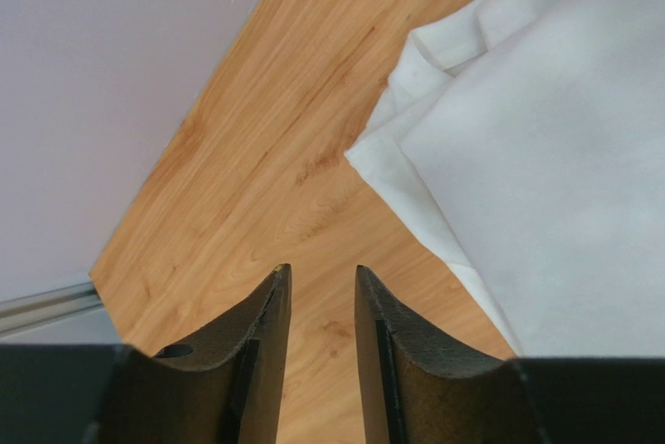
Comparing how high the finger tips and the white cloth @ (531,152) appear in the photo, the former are lower.
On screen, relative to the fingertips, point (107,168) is higher.
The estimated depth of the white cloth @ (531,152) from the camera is 19.8 cm.
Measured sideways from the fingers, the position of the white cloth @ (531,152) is 10.3 cm right.
